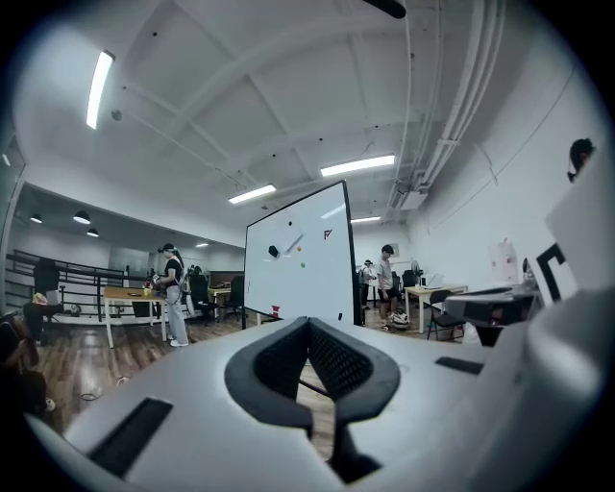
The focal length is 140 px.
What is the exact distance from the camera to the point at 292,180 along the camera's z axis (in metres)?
3.764

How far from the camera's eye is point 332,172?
2.359 m

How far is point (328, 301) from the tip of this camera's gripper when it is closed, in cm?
74.5

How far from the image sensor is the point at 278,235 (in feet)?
3.919

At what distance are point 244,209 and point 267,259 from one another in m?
4.318

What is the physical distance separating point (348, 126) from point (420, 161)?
180.2cm

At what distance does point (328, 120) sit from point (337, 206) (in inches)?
94.48

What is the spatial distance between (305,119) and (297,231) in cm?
241.2

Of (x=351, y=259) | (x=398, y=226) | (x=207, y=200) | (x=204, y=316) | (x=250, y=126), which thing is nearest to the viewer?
(x=351, y=259)

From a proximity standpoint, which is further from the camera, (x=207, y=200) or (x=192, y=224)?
(x=207, y=200)

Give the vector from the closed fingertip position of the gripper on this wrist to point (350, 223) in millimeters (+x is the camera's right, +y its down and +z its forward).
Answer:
(232, -184, 679)

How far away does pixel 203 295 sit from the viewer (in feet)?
10.710

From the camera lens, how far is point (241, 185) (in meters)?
3.719

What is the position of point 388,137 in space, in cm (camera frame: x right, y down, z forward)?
(164.3, -220.5, 230.1)

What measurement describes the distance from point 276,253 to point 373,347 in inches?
43.73

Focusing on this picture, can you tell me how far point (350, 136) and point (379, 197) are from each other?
2.394m

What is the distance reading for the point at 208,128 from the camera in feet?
6.595

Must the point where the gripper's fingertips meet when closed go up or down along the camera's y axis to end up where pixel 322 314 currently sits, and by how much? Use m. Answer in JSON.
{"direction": "down", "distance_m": 0.350}

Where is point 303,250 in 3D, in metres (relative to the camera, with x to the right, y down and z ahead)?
(-0.029, 0.025, 0.986)

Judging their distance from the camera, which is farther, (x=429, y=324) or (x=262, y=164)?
(x=262, y=164)

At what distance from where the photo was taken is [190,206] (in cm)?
317.5

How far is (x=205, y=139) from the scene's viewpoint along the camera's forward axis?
7.341 ft

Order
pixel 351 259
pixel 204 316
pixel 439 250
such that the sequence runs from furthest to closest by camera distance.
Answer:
1. pixel 204 316
2. pixel 439 250
3. pixel 351 259

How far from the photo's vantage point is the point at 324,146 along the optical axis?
270.8 cm

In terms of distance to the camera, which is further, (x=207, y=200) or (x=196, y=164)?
(x=207, y=200)

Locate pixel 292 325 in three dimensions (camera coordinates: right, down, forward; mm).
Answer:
(-10, 53, 91)

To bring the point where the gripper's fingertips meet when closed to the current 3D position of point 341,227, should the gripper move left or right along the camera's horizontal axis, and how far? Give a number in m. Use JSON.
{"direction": "right", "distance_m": 0.189}
